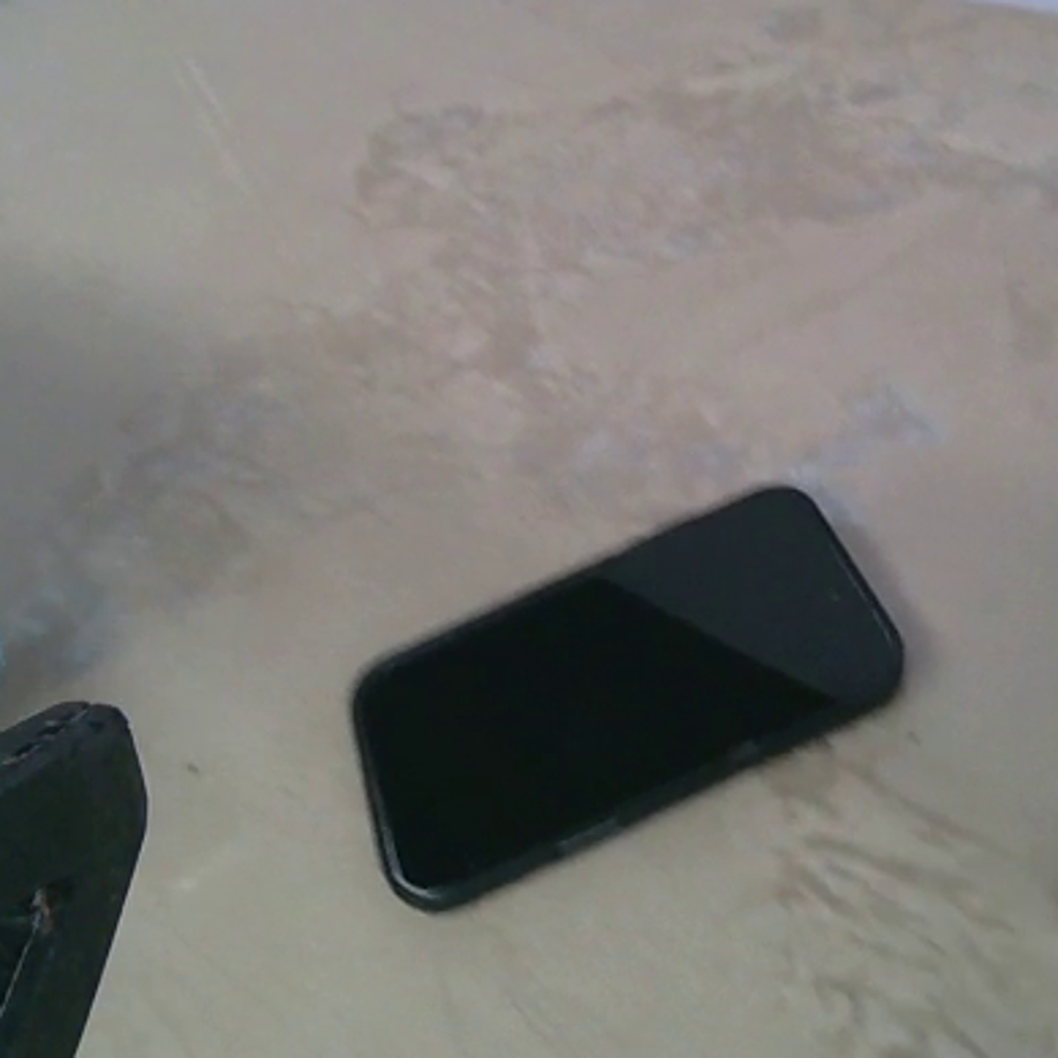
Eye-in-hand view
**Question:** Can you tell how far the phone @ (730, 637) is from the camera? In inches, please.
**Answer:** The distance from the camera to the phone @ (730, 637) is 11.8 inches.

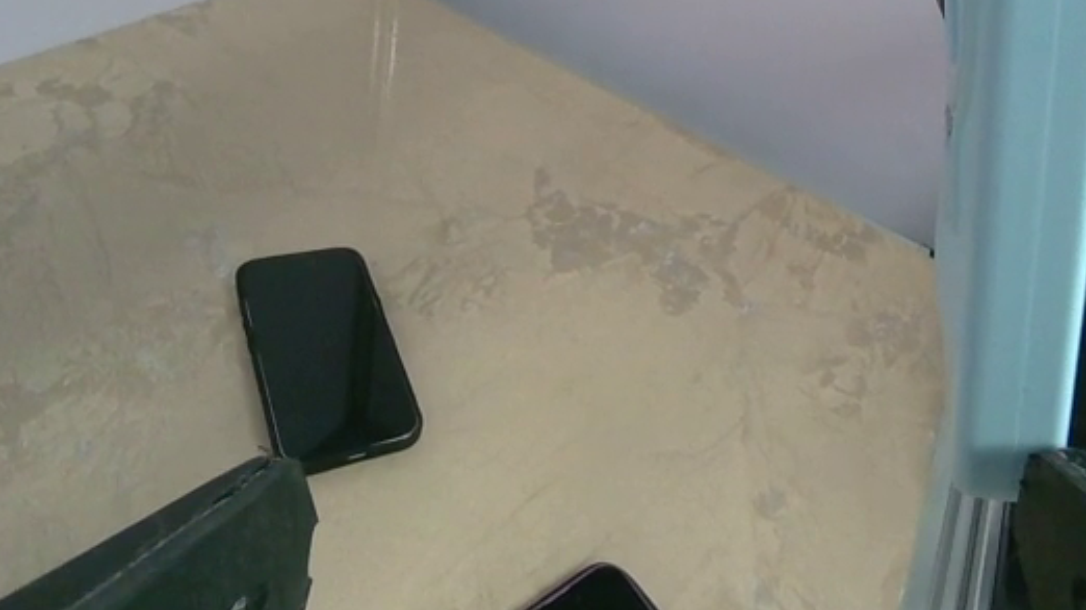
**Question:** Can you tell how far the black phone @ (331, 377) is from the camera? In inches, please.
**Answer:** The distance from the camera to the black phone @ (331, 377) is 17.6 inches.

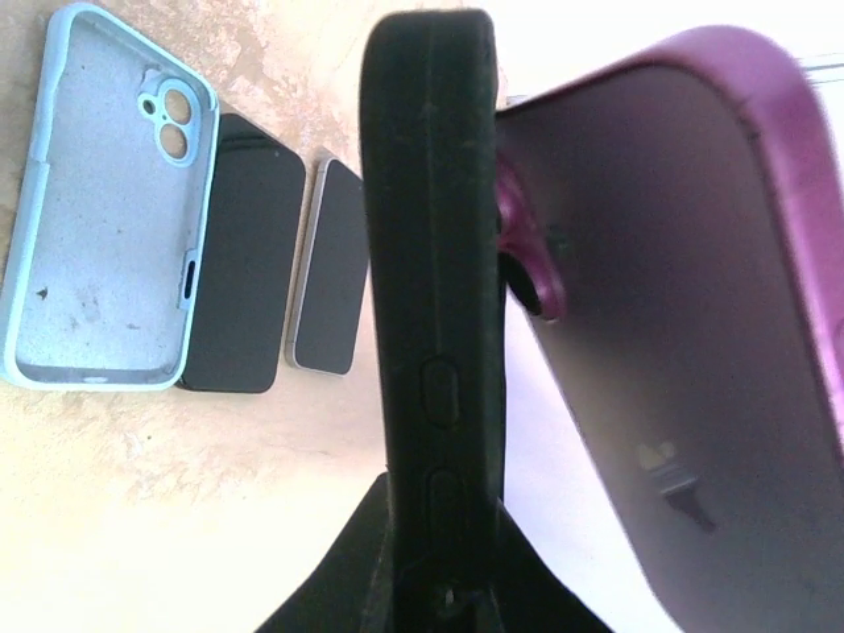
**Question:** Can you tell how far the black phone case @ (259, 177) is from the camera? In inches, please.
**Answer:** The distance from the camera to the black phone case @ (259, 177) is 11.4 inches.

